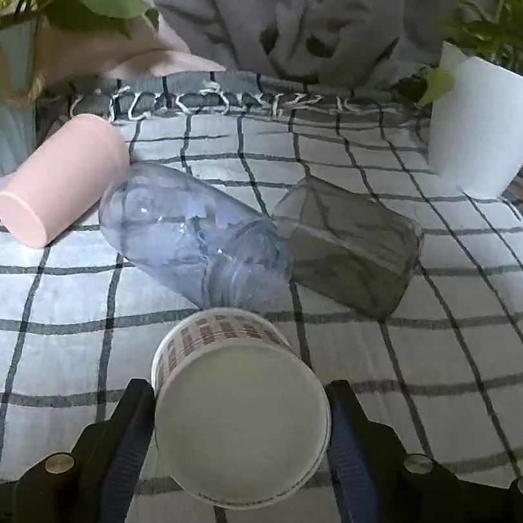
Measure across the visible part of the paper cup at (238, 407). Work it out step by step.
Physical size ≈ 4.4 cm
Edges: (155, 413), (327, 402)
Size in the image = √((327 - 155)² + (413 - 402)²) = 172 px
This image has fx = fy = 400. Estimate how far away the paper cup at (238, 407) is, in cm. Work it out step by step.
Distance = focal length · physical size / size in the image = 400 · 4.4 / 172 = 10.2 cm
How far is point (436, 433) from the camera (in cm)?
19.7
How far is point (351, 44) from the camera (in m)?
0.407
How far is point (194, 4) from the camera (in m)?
0.429
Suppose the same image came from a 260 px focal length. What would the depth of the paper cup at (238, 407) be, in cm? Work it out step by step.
Distance = focal length · physical size / size in the image = 260 · 4.4 / 172 = 6.7 cm
